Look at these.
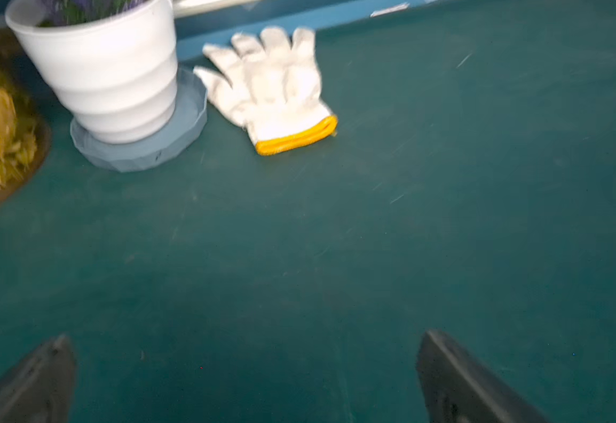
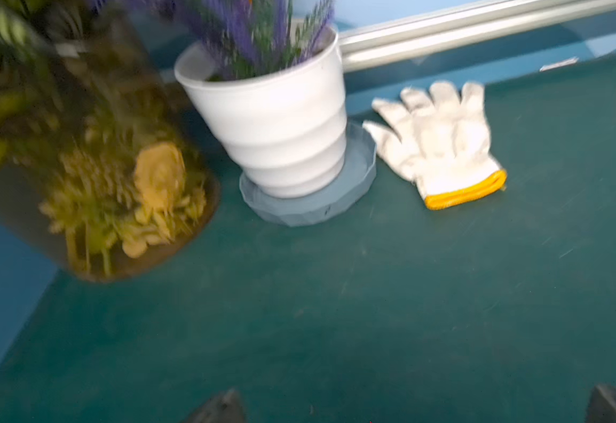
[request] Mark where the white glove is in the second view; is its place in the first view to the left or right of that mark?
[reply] Left.
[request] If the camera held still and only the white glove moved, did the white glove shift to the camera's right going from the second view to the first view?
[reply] No.
